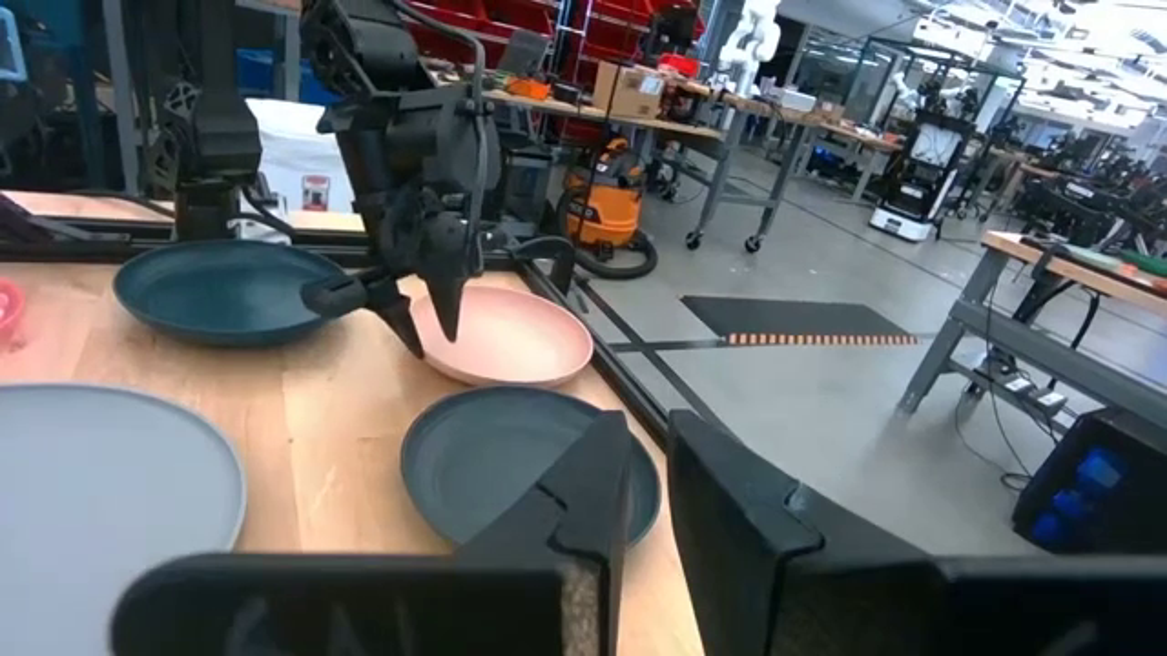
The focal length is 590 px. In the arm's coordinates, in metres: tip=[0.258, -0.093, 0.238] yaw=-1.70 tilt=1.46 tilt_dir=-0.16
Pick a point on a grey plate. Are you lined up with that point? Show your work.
Grey plate: at (123, 489)
Going straight down, the gripper lands: below the image
Error right in the image ~ -0.241 m
Error up in the image ~ 0.181 m
Image right, in the arm's axes = (cos(yaw), sin(yaw)) = (cos(-1.70), sin(-1.70)) = (-0.129, -0.992)
Image up, in the arm's axes = (-sin(yaw), cos(yaw)) = (0.992, -0.129)
Move = error right * image right + error up * image up = -0.241 * (-0.129, -0.992) + 0.181 * (0.992, -0.129) = (0.211, 0.216) m
Target = tip + move = (0.258, -0.093) + (0.211, 0.216) = (0.469, 0.123) m
Distance to move = sqrt(0.211**2 + 0.216**2) = 0.302 m
Lined up (within 0.02 m)? 0.302 >= 0.02, so no
